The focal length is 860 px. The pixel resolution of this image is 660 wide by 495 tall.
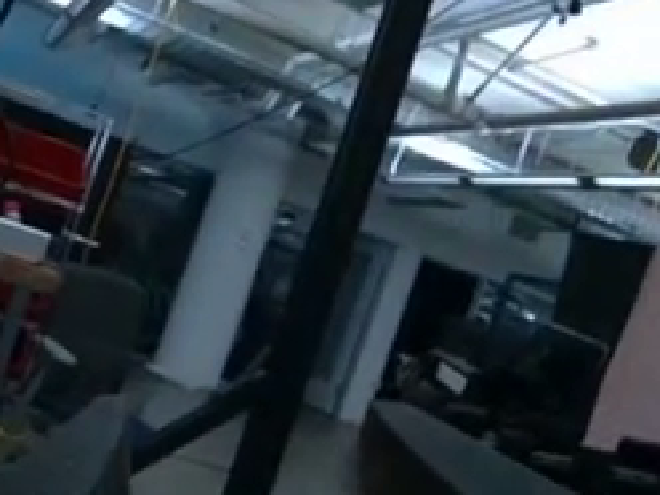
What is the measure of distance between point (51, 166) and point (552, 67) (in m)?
2.678

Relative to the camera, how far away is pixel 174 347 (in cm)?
486.3

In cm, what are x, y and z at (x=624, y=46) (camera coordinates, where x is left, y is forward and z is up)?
(-142.9, 466.1, 99.5)

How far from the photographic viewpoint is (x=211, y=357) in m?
4.942

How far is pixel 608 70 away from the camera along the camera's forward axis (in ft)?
15.923

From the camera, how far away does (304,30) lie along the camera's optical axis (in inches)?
195.94

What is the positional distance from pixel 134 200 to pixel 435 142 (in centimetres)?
172.9

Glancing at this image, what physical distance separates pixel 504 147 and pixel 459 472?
16.987 ft

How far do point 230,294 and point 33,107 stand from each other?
1537 millimetres

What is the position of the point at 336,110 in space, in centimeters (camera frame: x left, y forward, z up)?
(-1.5, 523.8, 80.8)

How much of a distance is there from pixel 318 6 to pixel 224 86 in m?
0.685

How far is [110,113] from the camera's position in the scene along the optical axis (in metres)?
4.822

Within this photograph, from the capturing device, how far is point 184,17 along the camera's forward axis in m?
4.854

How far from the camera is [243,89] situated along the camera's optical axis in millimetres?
5103

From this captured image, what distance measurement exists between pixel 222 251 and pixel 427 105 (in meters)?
1.411

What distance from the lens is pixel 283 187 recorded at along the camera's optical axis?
16.993 ft

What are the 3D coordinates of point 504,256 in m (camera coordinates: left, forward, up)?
(-0.976, 5.247, -0.060)

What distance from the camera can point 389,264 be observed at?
502.8 cm
